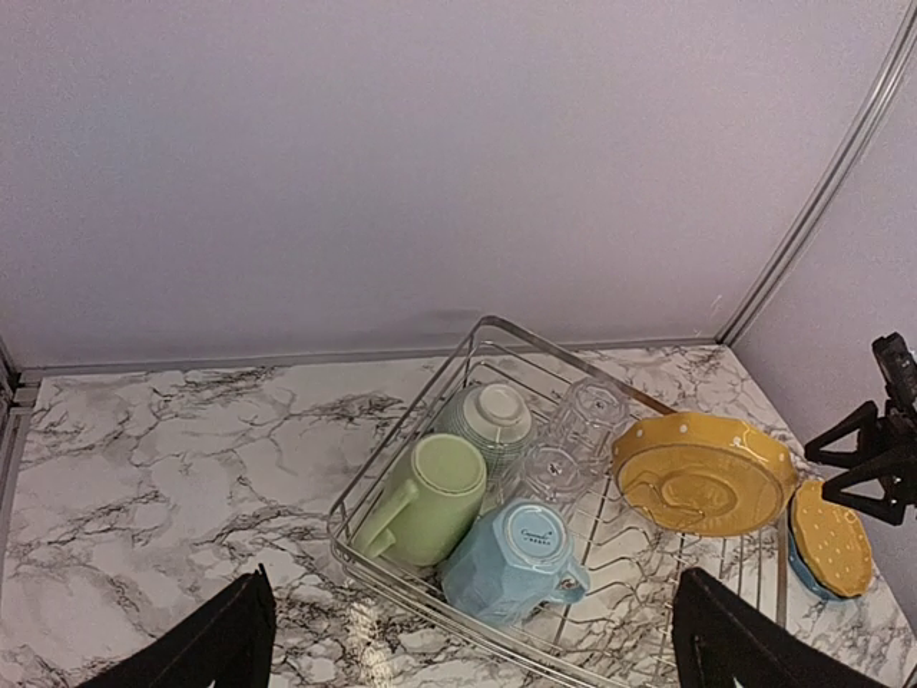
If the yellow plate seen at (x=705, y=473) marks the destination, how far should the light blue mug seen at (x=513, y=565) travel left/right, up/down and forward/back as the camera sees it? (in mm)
right by 184; up by 32; forward by 91
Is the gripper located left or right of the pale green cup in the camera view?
right
